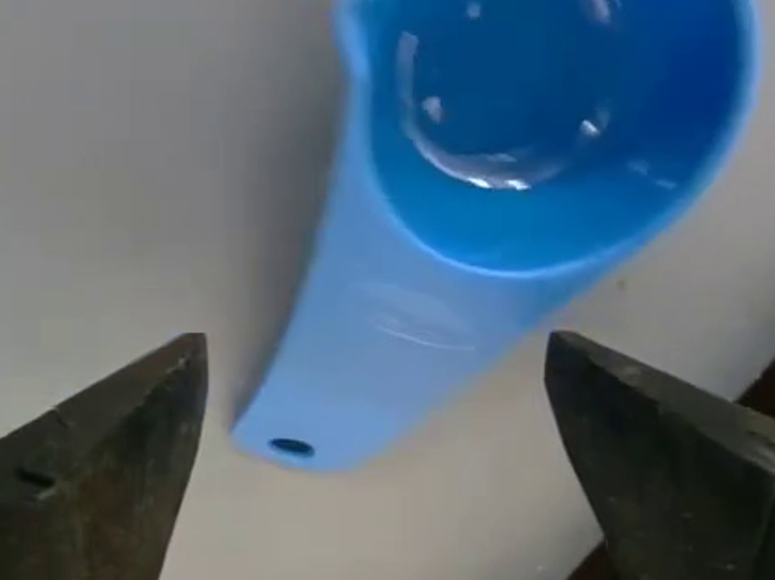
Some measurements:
[request] Right or left: which way to slide the gripper toward the blue plastic measuring cup located at 543,108?
[reply] right
[request] In the gripper's own coordinates, how far up or down is the blue plastic measuring cup located at 543,108 from its approach axis?
[reply] up by 43 millimeters
[request] gripper pushed 40 millimeters where it points... still short of the blue plastic measuring cup located at 543,108? Return a boolean.
[reply] false
